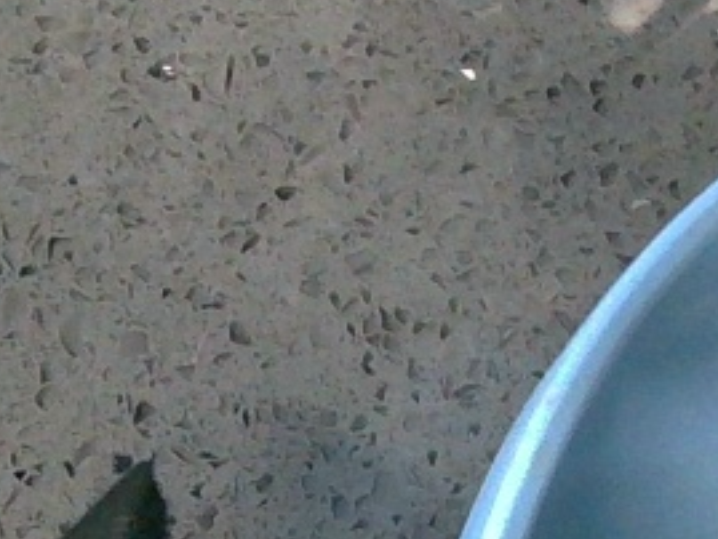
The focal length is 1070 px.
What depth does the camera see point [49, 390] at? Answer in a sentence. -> Looking through the camera, point [49, 390] is about 12.3 centimeters away.
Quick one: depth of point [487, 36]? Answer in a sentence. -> The depth of point [487, 36] is 14.9 centimeters.
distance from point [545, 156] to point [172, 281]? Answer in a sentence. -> A straight line from point [545, 156] to point [172, 281] would be 5.3 centimeters long.
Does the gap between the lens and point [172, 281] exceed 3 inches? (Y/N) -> Y
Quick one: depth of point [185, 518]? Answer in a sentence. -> Relative to the camera, point [185, 518] sits at a depth of 12.2 centimeters.
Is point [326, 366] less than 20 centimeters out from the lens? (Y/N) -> Y
